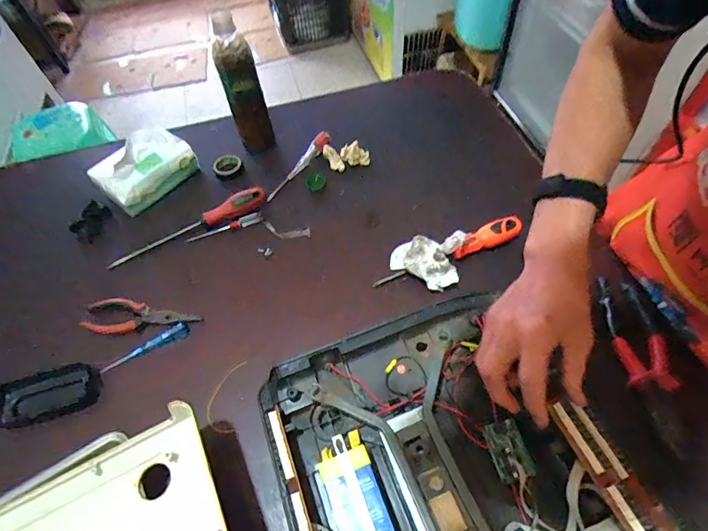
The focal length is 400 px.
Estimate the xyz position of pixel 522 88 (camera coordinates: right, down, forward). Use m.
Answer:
(0.574, -0.605, 1.376)

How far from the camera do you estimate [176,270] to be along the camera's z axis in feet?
2.009

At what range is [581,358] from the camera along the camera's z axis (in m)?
0.371

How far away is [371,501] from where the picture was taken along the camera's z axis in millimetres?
360

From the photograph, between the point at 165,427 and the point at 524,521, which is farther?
the point at 165,427

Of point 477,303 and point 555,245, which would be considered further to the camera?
point 477,303

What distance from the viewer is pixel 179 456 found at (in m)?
0.393

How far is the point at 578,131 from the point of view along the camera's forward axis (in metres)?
0.400

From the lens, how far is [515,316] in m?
0.380

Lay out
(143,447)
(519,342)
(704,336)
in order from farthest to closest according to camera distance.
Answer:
(704,336) > (143,447) > (519,342)

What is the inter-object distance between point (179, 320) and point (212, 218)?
0.557ft

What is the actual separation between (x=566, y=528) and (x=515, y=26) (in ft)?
4.741

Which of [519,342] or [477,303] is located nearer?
[519,342]

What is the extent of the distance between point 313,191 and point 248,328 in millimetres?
238

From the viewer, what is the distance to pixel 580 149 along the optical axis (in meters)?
0.396

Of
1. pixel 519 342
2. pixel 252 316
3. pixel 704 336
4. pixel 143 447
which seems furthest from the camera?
pixel 252 316

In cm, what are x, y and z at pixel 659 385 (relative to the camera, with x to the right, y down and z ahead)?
(33.6, 13.2, 44.3)

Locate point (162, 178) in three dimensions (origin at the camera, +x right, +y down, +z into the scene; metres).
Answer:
(-0.315, -0.143, 0.664)

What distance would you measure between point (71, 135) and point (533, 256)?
5.912ft

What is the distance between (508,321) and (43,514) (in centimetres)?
47.8

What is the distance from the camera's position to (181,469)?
389mm

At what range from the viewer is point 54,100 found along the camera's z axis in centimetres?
163.1

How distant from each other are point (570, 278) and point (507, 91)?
4.055 ft
